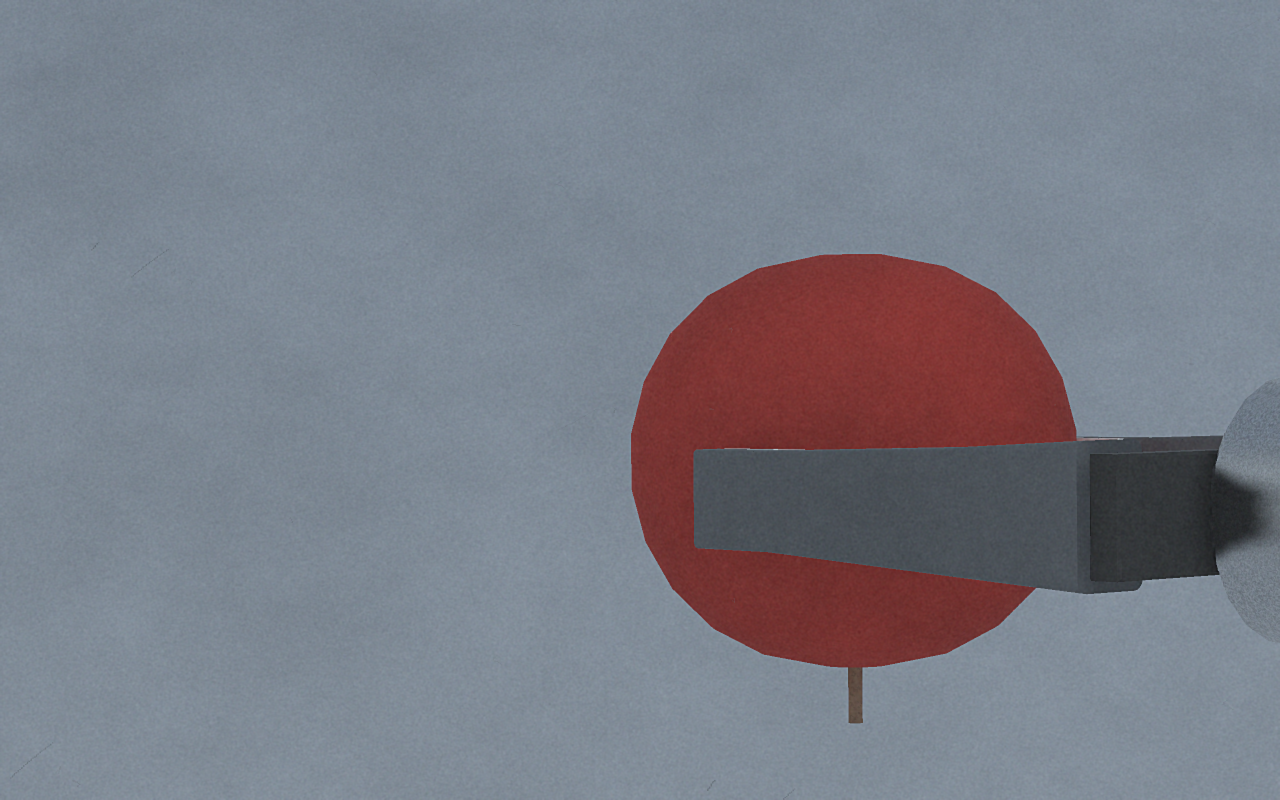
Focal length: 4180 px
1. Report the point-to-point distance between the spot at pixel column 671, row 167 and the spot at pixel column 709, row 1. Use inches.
approximately 3.0 inches
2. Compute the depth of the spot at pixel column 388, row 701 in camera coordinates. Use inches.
approximately 40.6 inches
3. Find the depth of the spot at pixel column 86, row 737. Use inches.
approximately 40.2 inches
